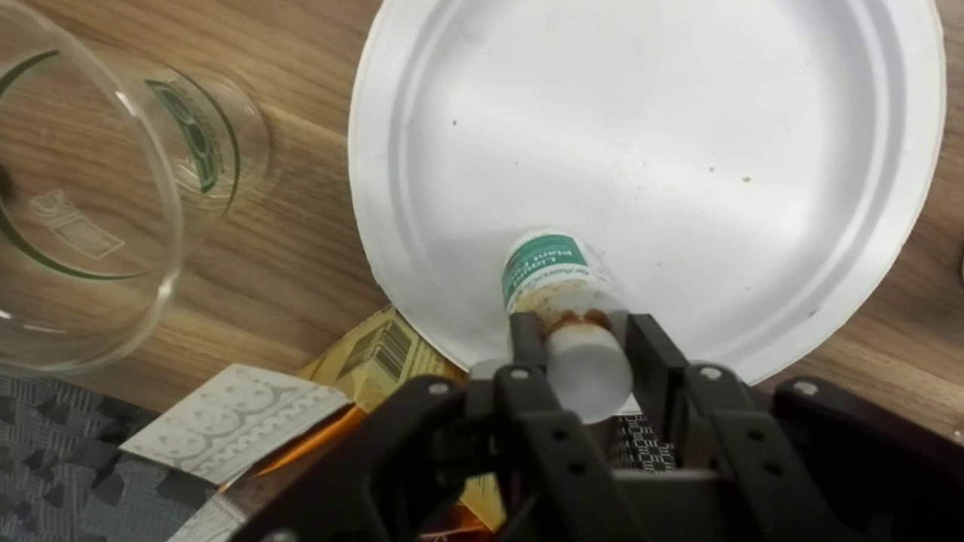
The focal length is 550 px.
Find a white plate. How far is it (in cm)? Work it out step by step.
Pixel: (704, 130)
Endpoints: (352, 190), (926, 190)
Size in pixels = 926 - 352 = 574 px
Real size ≈ 22.0 cm
Depth = focal length × real size / size in pixels = 550 × 22.0 / 574 = 21.1 cm
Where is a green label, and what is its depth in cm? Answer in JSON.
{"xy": [199, 138], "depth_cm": 16.5}
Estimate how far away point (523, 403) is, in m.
0.113
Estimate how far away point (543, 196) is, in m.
0.234
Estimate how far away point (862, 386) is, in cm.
26.2
